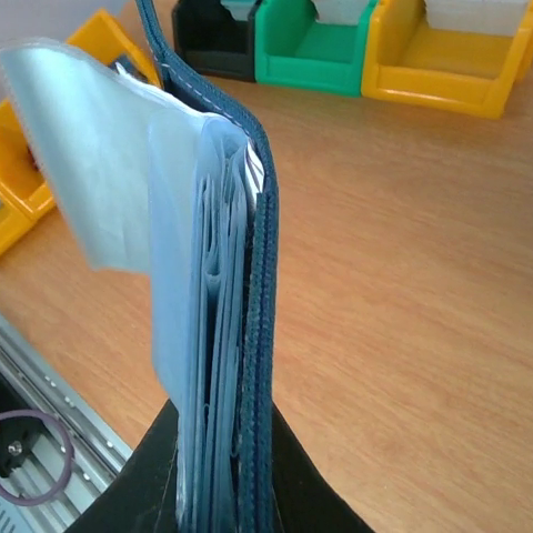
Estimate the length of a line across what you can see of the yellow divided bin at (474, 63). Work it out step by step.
Physical size ≈ 12.7 cm
Opposite edges: (368, 34), (530, 61)
Size in the image = √((530 − 368)² + (61 − 34)²) = 164 px
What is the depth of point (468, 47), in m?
0.40
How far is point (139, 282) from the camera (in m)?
0.49
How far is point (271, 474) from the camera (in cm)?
6.0
